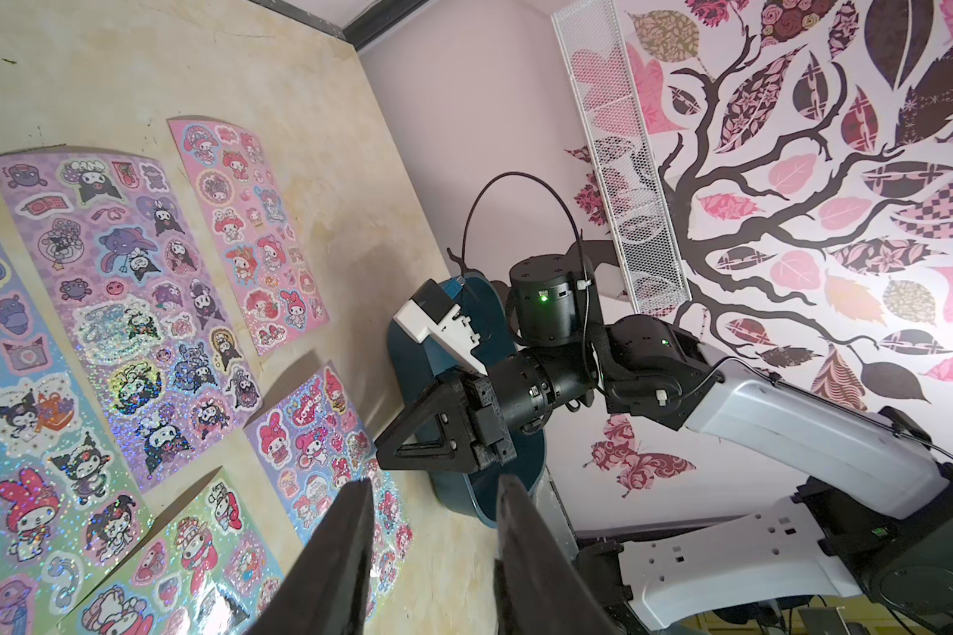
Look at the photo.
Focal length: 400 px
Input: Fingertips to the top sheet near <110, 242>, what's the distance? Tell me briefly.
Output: Distance is 22.5 centimeters.
